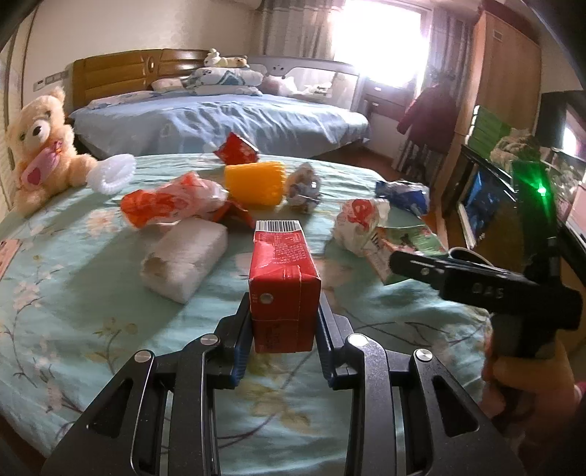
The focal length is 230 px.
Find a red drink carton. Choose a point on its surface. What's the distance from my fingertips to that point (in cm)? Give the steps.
Where the fingertips would meet: at (281, 300), depth: about 13.1 cm
Red drink carton: at (280, 271), depth: about 9.3 cm
Forward = object depth - fingertip depth = 9.3 - 13.1 = -3.8 cm
Right of the fingertips: about 0.0 cm
Down from the fingertips: about -2.2 cm
Distance = sqrt(forward^2 + right^2 + down^2) = sqrt((-3.8)^2 + 0.0^2 + (-2.2)^2) = 4.4 cm
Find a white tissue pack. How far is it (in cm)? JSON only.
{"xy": [183, 264], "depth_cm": 16.4}
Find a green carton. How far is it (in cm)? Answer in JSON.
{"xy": [403, 238], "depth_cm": 19.4}
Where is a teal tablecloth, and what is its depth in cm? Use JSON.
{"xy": [92, 293], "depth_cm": 14.9}
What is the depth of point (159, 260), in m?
0.162
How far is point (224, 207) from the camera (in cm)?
21.6
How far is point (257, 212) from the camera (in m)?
0.281
